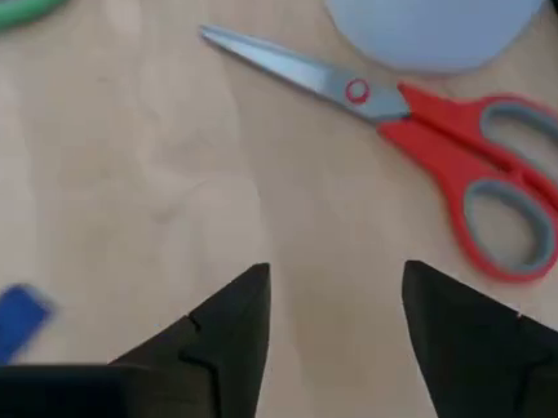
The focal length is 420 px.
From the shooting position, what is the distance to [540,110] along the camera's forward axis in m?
0.176

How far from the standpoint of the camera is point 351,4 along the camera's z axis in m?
0.172

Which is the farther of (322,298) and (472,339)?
(322,298)

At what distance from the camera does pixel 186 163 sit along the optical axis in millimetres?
184

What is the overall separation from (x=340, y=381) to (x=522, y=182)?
111mm

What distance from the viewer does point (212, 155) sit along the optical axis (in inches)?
7.27

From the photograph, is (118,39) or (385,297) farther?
(118,39)

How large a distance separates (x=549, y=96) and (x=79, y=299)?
0.223 metres

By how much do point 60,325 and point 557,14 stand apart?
26.3 cm

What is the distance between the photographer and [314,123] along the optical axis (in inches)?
7.30

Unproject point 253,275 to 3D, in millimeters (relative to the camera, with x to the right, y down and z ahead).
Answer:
(-6, 15, 96)

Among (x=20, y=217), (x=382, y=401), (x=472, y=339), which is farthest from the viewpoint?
(x=20, y=217)

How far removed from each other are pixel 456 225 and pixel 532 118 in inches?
2.34

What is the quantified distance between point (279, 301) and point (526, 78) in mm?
150

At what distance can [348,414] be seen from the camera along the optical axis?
161 millimetres

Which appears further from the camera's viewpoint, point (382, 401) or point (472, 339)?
point (382, 401)

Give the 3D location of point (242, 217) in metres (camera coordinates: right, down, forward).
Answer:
(-0.015, 0.004, 0.178)

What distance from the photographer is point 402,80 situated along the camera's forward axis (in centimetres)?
18.6

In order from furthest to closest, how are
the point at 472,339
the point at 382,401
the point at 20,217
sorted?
the point at 20,217 > the point at 382,401 > the point at 472,339

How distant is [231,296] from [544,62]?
188 millimetres

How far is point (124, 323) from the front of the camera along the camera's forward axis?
0.172 m

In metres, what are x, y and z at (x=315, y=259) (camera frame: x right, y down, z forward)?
(0.015, 0.021, 0.174)

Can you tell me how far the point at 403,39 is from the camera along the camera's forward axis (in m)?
0.167
